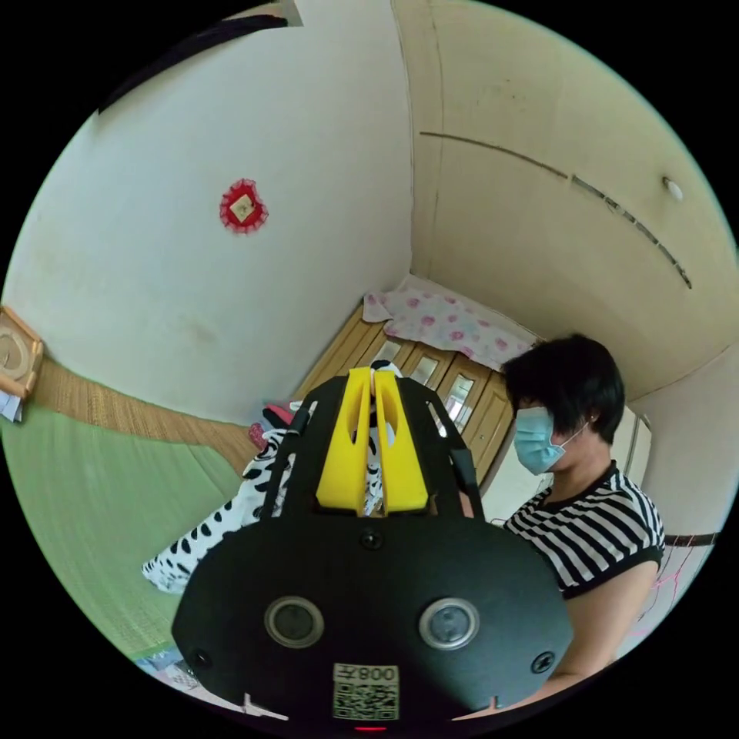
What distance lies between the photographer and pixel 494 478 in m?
1.967

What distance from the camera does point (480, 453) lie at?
212.8 centimetres

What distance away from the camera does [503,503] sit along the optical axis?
6.142 ft

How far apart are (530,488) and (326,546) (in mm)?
2850

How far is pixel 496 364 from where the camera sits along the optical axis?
2.312 metres

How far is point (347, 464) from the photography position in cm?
7.2

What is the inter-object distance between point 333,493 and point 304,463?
0.051ft

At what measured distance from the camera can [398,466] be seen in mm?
71

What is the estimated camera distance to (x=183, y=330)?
3.072 feet

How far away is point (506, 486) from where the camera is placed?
1920 millimetres

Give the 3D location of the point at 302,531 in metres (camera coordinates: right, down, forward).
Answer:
(-0.019, 0.042, 0.048)

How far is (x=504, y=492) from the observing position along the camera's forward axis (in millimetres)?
1905

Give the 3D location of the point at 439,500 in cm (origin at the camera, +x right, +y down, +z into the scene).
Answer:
(2.2, 4.0, 6.1)

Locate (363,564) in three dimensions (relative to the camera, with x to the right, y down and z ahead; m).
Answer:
(-0.002, 0.047, 0.041)
